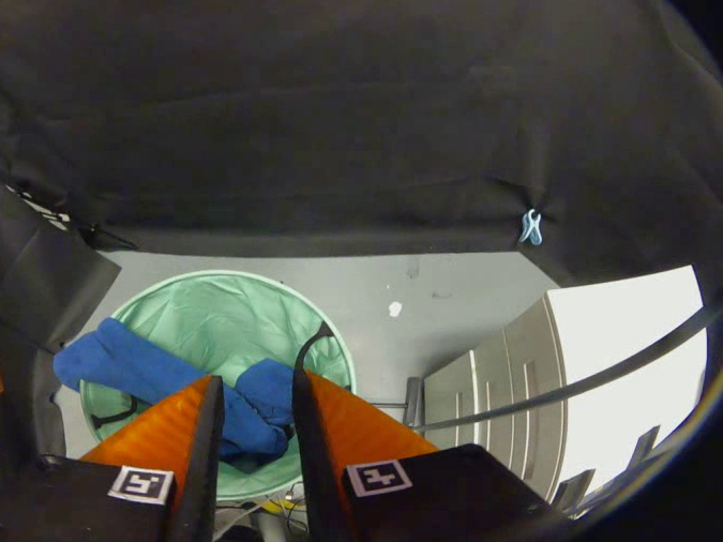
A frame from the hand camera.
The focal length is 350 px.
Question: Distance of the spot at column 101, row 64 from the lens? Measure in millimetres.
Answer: 384 millimetres

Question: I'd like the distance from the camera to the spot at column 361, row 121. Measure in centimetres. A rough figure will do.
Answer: 68 centimetres

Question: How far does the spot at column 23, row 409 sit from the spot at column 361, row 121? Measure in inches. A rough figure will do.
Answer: 46 inches

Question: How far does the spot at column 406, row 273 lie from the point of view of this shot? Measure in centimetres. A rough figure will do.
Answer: 115 centimetres

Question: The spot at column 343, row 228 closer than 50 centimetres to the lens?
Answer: no

